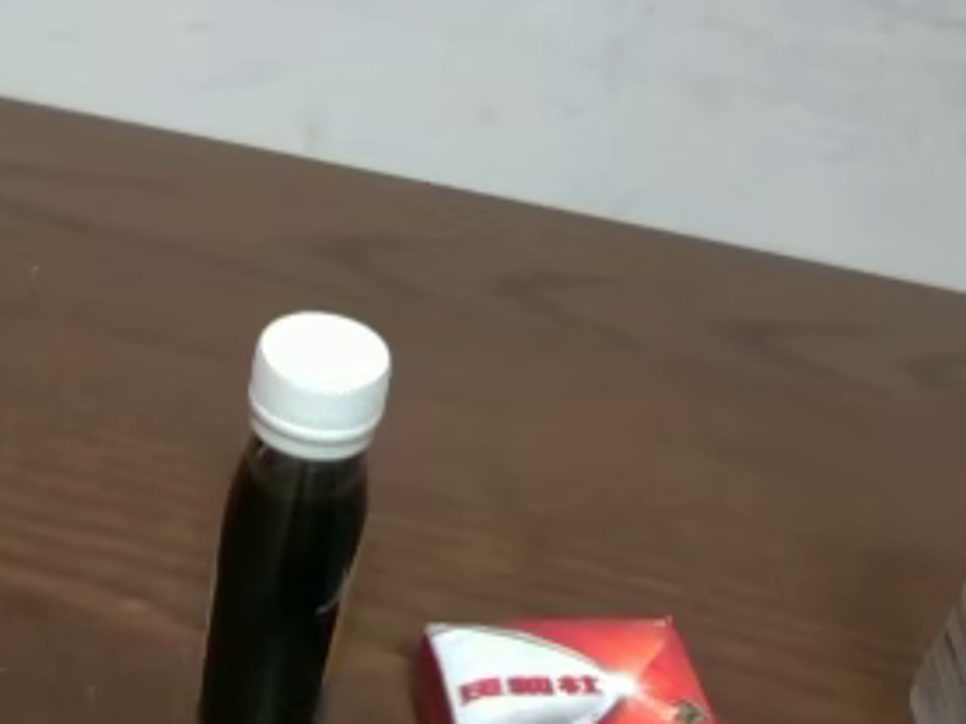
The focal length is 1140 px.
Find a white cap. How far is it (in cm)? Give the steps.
Location: (327, 358)
Edges: (304, 457), (332, 316)
Size in the image = √((332 - 304)² + (457 - 316)²) = 144 px
Actual size ≈ 3.1 cm
Depth = focal length · actual size / size in the image = 1140 · 3.1 / 144 = 24.5 cm
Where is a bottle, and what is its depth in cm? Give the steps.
Location: (295, 519)
Edges: (226, 523), (354, 548)
Size in the image = √((354 - 226)² + (548 - 523)²) = 130 px
Actual size ≈ 2.9 cm
Depth = focal length · actual size / size in the image = 1140 · 2.9 / 130 = 25.4 cm
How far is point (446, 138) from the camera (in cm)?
58.2
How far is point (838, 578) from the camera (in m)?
0.403
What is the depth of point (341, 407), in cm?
23.6
